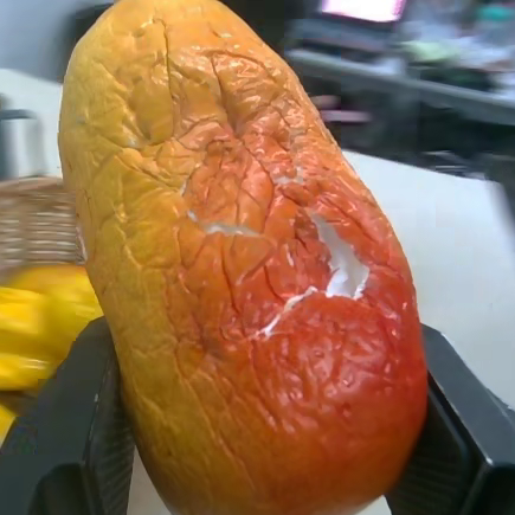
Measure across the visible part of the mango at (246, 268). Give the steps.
Real span: about 4.5 cm
Endpoints: (103, 309), (392, 228)
Span in the image = sqrt((392 - 103)^2 + (309 - 228)^2) = 300 px
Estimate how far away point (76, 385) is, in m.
0.066
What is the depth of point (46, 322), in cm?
23.9
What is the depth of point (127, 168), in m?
0.074
